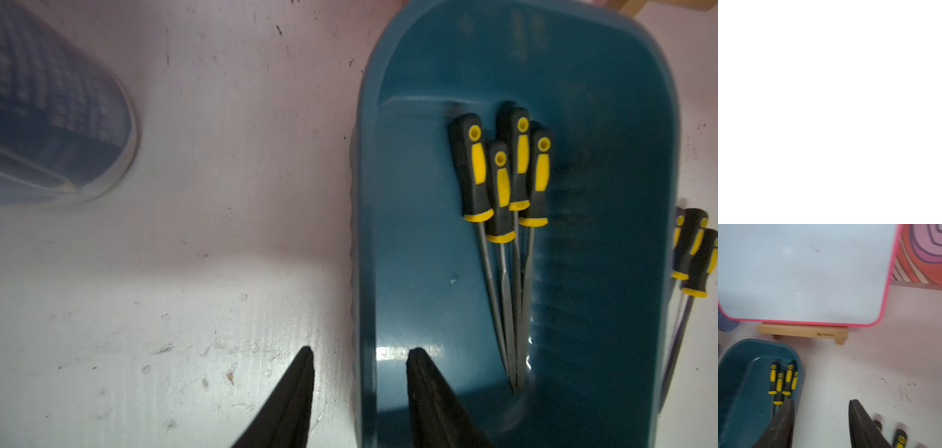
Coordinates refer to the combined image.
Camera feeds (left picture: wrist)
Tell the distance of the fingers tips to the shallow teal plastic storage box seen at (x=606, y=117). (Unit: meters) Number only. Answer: 0.181
